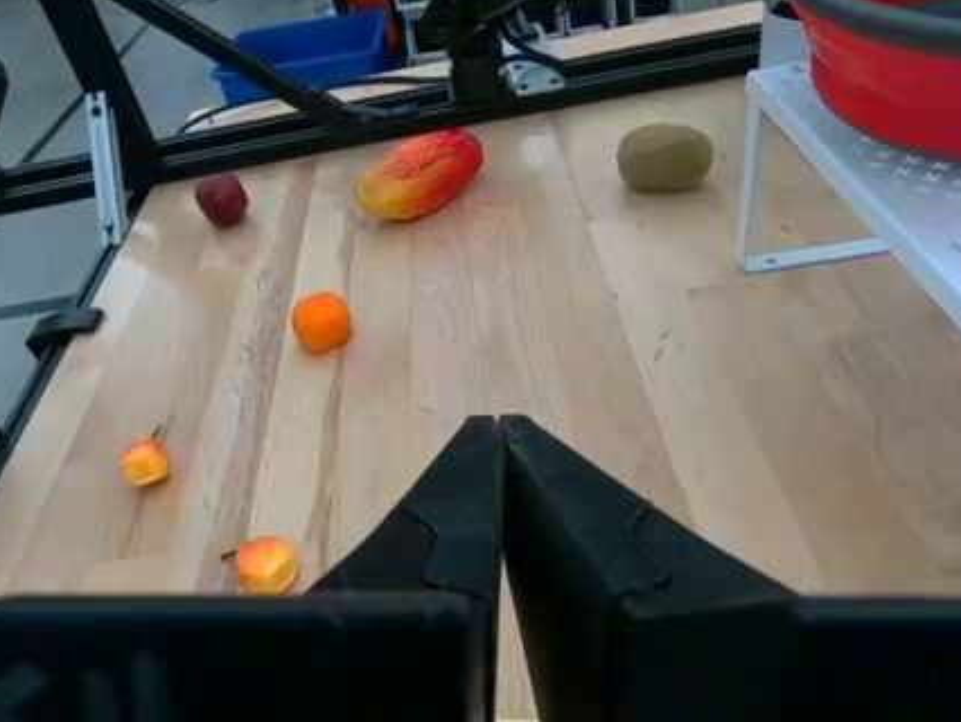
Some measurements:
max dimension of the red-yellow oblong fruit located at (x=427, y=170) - 116 millimetres.
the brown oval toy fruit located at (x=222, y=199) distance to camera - 657 millimetres.
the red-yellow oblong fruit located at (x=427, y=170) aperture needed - 64 millimetres.
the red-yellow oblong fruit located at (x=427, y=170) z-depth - 602 millimetres.
